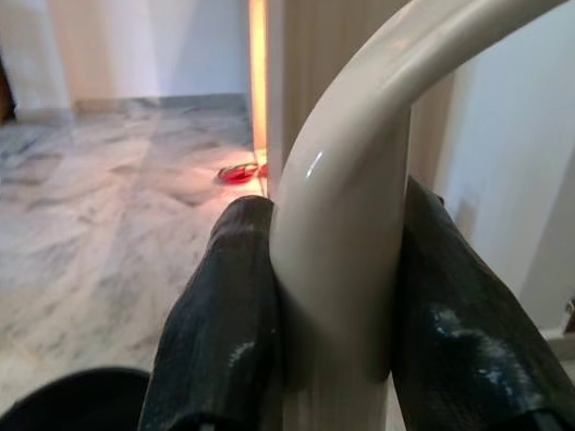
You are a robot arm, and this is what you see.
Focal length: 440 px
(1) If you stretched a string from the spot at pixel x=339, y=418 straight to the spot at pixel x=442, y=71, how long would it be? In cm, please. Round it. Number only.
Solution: 6
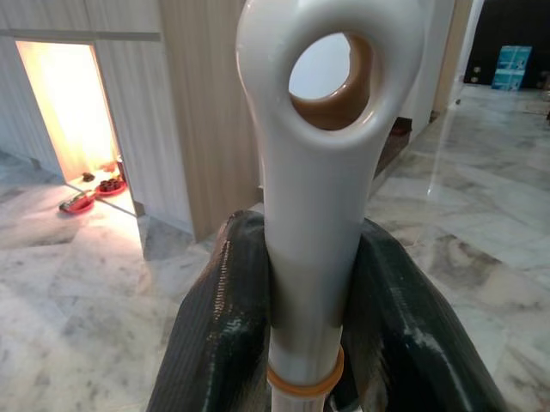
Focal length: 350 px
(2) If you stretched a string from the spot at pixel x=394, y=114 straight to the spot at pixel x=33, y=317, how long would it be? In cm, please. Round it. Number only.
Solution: 127
